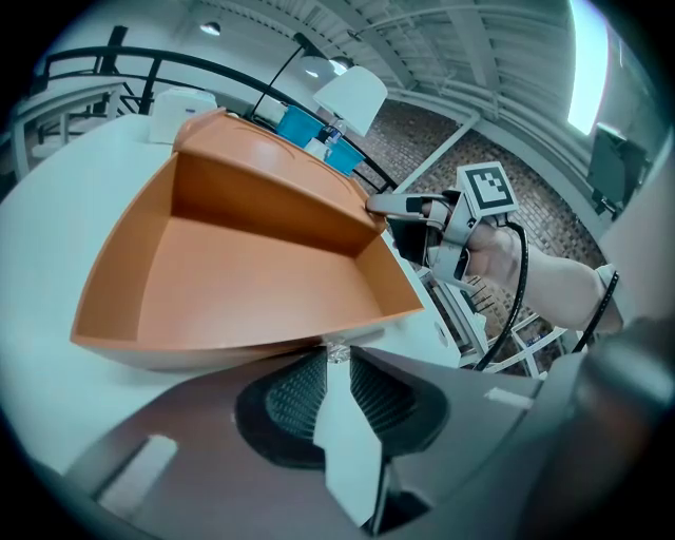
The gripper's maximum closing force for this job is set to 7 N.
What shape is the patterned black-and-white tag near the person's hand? Square
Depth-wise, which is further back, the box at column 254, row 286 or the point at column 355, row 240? the point at column 355, row 240
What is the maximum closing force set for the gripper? 7 N
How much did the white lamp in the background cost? Can't tell from the photo
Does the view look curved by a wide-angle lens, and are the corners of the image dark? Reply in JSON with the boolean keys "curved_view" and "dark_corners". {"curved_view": true, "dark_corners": true}
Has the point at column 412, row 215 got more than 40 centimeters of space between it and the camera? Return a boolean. false
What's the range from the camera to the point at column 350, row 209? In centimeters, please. 19.4 centimeters
